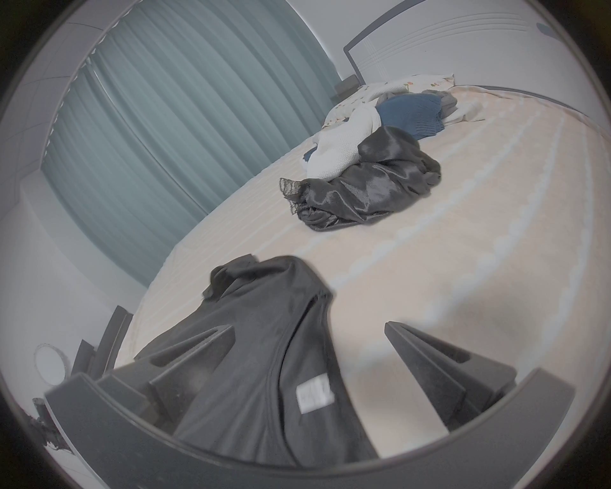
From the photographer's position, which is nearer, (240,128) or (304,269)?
(304,269)

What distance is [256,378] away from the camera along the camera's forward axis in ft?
0.419

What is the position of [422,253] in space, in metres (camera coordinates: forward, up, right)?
(0.132, -0.008, 0.108)

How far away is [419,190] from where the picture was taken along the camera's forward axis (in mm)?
160

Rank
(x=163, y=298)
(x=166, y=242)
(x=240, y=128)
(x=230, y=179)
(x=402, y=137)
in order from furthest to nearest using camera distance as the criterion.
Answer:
(x=166, y=242) → (x=230, y=179) → (x=240, y=128) → (x=163, y=298) → (x=402, y=137)

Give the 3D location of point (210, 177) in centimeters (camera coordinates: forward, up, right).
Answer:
(129.5, 60.3, -84.3)

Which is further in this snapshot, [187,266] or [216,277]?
[187,266]

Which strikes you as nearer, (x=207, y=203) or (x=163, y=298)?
(x=163, y=298)

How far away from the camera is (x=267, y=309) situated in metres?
0.183

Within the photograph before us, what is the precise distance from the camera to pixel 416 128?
0.242 m

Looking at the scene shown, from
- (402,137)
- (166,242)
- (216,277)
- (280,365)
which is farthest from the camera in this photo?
(166,242)

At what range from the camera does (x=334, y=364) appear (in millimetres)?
111

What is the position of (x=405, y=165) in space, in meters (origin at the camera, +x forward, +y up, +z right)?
(0.156, 0.088, 0.113)

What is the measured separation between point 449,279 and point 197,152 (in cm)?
168.0

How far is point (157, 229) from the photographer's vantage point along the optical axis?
1.413 meters

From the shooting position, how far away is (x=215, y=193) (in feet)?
4.543

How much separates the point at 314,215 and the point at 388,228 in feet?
0.329

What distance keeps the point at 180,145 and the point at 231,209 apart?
3.444ft

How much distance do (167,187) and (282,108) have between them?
1.257 metres

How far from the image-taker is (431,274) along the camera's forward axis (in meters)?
0.116

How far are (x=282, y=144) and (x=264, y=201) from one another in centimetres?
106.8

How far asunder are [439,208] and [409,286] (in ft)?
0.329

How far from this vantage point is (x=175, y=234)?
59.03 inches
